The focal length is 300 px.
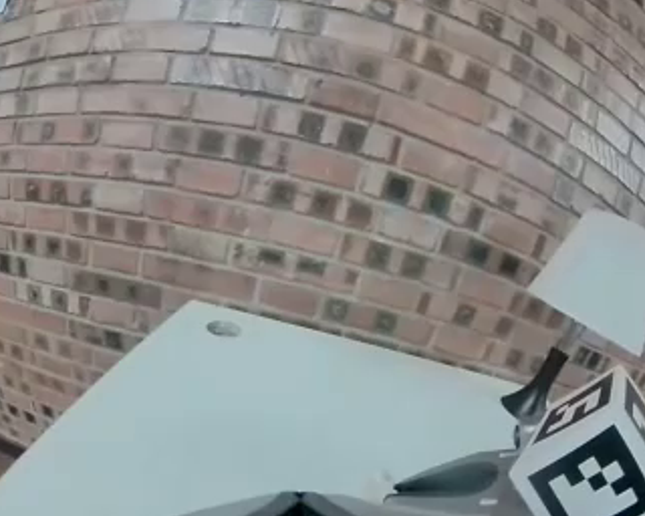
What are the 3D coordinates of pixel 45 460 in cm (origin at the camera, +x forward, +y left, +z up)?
(14.6, 22.1, -14.5)

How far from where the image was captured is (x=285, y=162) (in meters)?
0.52

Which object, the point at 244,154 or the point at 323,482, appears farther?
the point at 244,154

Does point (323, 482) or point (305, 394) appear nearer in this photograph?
point (323, 482)

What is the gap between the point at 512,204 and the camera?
544mm

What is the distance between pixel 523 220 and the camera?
21.64 inches

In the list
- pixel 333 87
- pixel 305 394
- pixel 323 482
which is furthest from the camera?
pixel 333 87

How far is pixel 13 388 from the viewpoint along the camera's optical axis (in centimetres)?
56.1

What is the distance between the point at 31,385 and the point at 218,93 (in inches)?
33.85

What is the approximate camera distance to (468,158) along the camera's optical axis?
20.82 inches

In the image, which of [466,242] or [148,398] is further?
[466,242]

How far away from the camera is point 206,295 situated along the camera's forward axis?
0.55 metres

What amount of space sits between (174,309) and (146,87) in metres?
0.42

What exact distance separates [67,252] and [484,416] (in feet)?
2.78

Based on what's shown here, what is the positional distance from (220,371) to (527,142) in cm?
64.9

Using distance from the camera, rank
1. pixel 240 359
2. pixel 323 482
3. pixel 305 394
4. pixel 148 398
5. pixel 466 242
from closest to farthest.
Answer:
pixel 323 482
pixel 148 398
pixel 305 394
pixel 240 359
pixel 466 242

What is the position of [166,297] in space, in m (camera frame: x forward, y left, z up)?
(0.547, 0.304, -0.066)

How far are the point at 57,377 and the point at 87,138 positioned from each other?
1.896ft

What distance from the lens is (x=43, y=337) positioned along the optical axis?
1.790 ft

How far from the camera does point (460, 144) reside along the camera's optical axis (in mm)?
525

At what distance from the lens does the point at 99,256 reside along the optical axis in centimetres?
52.8

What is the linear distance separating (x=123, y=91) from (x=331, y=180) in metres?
0.41

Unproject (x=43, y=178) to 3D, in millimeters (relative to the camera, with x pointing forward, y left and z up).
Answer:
(495, 555, 201)
